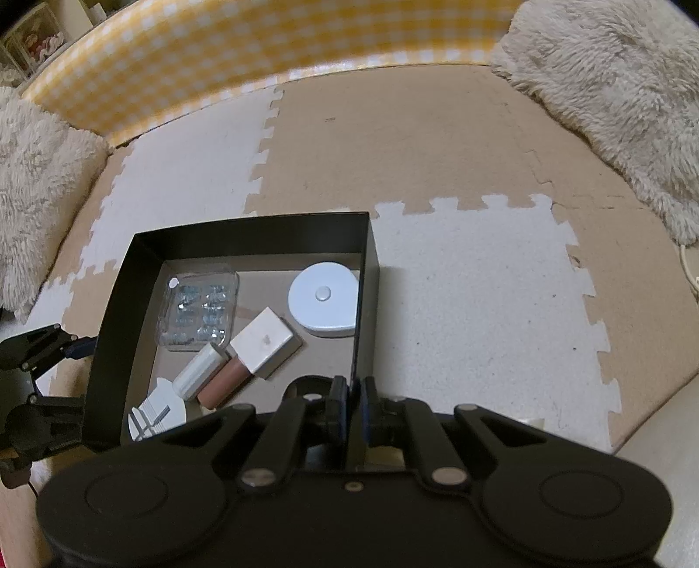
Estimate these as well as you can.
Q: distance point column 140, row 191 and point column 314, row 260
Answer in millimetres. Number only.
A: 315
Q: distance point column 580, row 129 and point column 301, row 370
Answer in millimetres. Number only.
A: 386
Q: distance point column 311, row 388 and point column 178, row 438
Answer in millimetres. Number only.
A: 116
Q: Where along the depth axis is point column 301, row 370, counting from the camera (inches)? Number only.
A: 8.8
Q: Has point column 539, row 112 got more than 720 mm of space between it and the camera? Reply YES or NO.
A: NO
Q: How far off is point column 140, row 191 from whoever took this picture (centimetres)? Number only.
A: 35.7
